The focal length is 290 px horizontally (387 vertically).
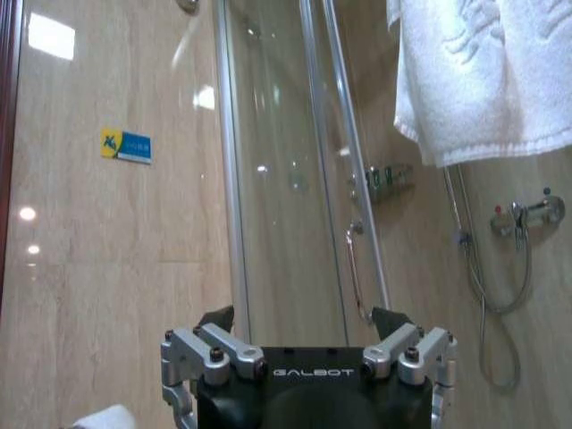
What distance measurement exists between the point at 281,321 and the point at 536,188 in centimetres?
95.8

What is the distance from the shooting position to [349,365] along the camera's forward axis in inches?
5.08

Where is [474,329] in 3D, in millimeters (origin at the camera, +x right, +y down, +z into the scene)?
(730, 327, 1119)

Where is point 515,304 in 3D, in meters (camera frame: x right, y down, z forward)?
(0.818, 0.233, 1.026)

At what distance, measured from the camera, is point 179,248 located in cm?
82.9

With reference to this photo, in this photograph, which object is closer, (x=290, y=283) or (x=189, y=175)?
(x=290, y=283)

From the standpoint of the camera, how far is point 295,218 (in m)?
0.758

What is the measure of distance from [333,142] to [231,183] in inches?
16.61

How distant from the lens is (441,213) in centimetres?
125.7

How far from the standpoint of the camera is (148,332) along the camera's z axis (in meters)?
0.732

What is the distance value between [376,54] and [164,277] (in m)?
1.362

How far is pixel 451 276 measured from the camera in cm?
120.2

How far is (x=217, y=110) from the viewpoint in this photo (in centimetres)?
102.0

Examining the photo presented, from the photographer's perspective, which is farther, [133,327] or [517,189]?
[517,189]

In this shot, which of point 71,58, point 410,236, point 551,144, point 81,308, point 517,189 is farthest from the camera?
point 410,236

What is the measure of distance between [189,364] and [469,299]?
1.278 m

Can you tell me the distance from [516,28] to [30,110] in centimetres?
98.3

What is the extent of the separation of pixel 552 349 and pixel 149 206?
130.7cm

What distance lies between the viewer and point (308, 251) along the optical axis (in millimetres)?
709

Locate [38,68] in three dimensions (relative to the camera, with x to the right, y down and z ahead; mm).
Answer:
(-602, -271, 702)

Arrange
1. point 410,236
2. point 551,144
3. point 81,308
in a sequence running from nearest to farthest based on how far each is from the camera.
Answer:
1. point 551,144
2. point 81,308
3. point 410,236

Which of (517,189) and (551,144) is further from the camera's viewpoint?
(517,189)

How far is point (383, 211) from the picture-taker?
149.0 cm
